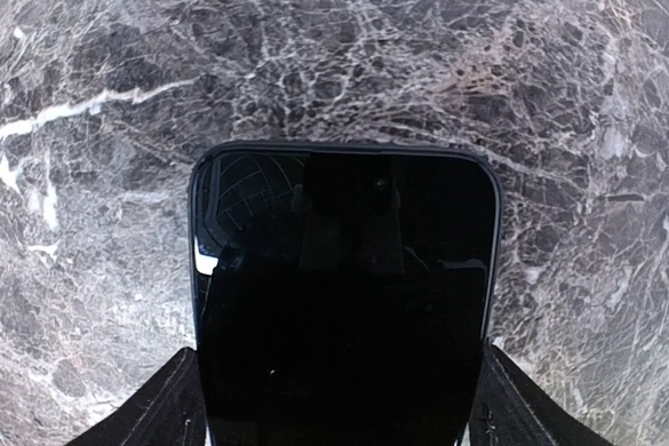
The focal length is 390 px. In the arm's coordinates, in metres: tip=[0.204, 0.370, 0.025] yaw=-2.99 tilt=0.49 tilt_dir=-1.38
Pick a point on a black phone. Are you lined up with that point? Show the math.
Black phone: pixel (344, 257)
Where the gripper would land: (337, 371)
Error right in the picture ≈ 0.002 m
Error up in the picture ≈ 0.031 m
Picture right, in the arm's axes = (cos(yaw), sin(yaw)) = (cos(-2.99), sin(-2.99)) = (-0.989, -0.151)
Picture up, in the arm's axes = (-sin(yaw), cos(yaw)) = (0.151, -0.989)
Move = error right × picture right + error up × picture up = 0.002 × (-0.989, -0.151) + 0.031 × (0.151, -0.989) = (0.003, -0.031) m
New position = tip + move = (0.204, 0.370) + (0.003, -0.031) = (0.207, 0.339) m
Length of the move = √(0.003² + (-0.031)²) = 0.031 m
Lined up (within 0.02 m)? 0.031 ≥ 0.02, so no
